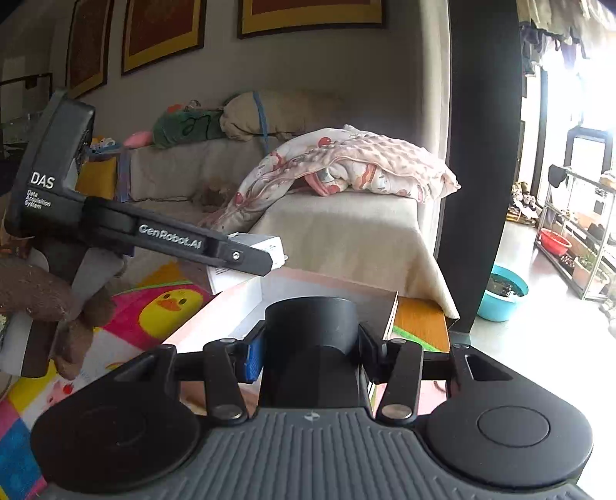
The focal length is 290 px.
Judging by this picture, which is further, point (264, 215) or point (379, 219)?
point (264, 215)

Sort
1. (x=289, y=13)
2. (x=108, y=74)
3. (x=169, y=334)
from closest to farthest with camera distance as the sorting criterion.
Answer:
(x=169, y=334) → (x=289, y=13) → (x=108, y=74)

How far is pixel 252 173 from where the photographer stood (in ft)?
1.82

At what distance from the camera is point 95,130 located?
4.789ft

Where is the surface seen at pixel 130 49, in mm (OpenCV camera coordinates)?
(-1148, -1334, 1167)

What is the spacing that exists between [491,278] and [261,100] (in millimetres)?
1391

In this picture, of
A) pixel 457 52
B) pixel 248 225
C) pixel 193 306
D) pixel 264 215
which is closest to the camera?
pixel 193 306

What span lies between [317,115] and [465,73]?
0.55 meters

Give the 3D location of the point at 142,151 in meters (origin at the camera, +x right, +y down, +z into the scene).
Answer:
(-0.853, -0.549, 1.195)

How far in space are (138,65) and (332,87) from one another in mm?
1247

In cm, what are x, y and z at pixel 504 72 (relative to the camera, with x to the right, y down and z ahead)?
(63.1, -61.4, 62.6)

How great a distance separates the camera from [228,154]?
1.09 metres

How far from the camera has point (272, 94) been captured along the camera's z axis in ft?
3.27

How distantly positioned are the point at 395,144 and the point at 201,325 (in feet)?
1.34

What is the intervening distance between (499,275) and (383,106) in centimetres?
105.2

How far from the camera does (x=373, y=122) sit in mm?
997

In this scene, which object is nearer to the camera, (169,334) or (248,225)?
(169,334)

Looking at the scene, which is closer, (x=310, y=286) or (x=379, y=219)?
(x=310, y=286)

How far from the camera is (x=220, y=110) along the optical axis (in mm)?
1050

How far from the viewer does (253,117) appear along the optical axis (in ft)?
3.23

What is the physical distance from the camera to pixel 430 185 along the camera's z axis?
50.3cm

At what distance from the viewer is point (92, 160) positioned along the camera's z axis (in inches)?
50.67

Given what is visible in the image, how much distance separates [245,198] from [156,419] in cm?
53.8
